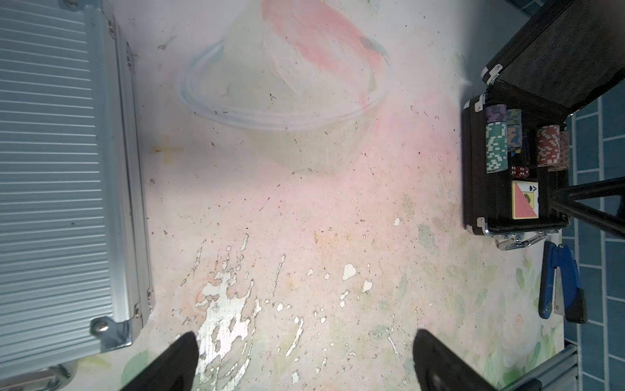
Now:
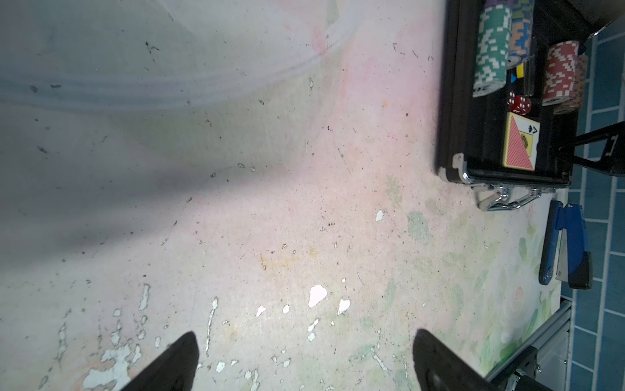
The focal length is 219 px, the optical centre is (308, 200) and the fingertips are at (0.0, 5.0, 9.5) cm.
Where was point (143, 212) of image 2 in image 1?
[252, 188]
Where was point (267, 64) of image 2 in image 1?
[331, 111]
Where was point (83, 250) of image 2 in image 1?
[219, 204]
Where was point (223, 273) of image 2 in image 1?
[290, 238]
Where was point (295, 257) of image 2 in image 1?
[336, 239]
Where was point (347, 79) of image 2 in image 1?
[379, 125]
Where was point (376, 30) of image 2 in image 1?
[399, 97]
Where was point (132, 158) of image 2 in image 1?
[253, 155]
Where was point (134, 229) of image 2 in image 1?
[246, 198]
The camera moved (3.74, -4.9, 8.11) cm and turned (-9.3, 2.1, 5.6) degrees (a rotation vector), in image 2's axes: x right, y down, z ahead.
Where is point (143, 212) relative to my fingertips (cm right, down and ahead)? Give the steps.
Same point in image 1: (252, 188)
Lens distortion: small
Corrected for the turn = (252, 188) rotated by (9.3, -2.1, -5.6) degrees = (239, 158)
Disparity in x = 239 - 143 = 96 px
Pixels from centre = 239 - 308 = -69 px
Depth = (focal length * move right - pixels from centre * move ahead) / disparity = (219 * 3.74 - (-69) * 8.11) / 96 = (819.06 - (-559.59)) / 96 = 1378.65 / 96 = 14.4 cm
Right of the camera = (x - centre x) * depth / focal length = (143 - 308) * 14.4 / 219 = -10.8 cm
Down from the camera = (y - centre y) * depth / focal length = (212 - 200) * 14.4 / 219 = 0.8 cm
From the fingertips = (right, down, depth) - fingertips = (-10.8, 0.8, 14.4) - (0.0, 5.0, 9.5) = (-10.8, -4.2, 4.9) cm
Between the fingers? no
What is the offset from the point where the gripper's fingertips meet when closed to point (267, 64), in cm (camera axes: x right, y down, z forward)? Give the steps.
Same point in image 1: (331, 111)
Lens distortion: small
Corrected for the turn = (331, 111) rotated by (9.3, -2.1, -5.6) degrees = (313, 65)
Disparity in x = 313 - 267 = 46 px
Pixels from centre = 313 - 308 = 5 px
Depth = (focal length * move right - pixels from centre * move ahead) / disparity = (219 * 3.74 - 5 * 8.11) / 46 = (819.06 - 40.55) / 46 = 778.51 / 46 = 16.9 cm
Right of the camera: about -3.2 cm
Down from the camera: about -9.9 cm
From the fingertips = (right, down, depth) - fingertips = (-3.2, -9.9, 16.9) - (0.0, 5.0, 9.5) = (-3.2, -14.9, 7.4) cm
Between the fingers? no
